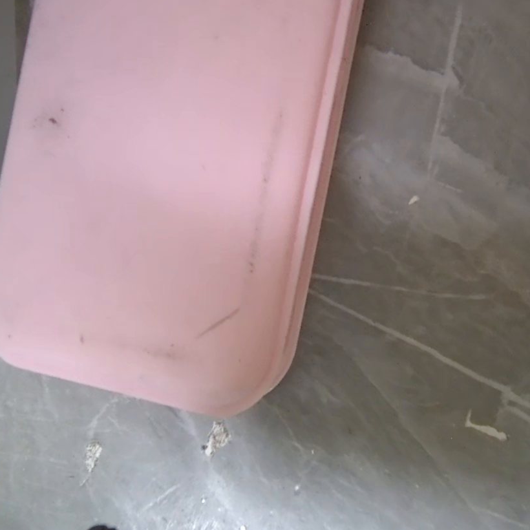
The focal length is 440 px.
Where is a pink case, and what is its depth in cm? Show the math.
Pixel: (196, 15)
Edge pixels: (15, 109), (330, 170)
Size in the image = √((330 − 15)² + (170 − 109)²) = 321 px
Real size ≈ 9.1 cm
Depth = focal length × real size ÷ size in the image = 440 × 9.1 ÷ 321 = 12.5 cm
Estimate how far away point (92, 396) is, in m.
0.151
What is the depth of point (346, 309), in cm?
14.2
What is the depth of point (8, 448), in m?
0.154
